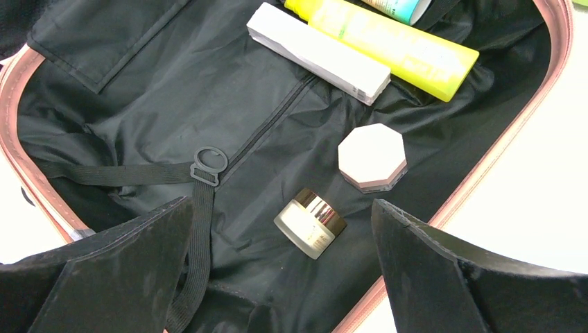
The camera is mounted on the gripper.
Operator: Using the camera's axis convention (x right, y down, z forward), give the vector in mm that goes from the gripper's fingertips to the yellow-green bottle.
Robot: (128, -117, 122)
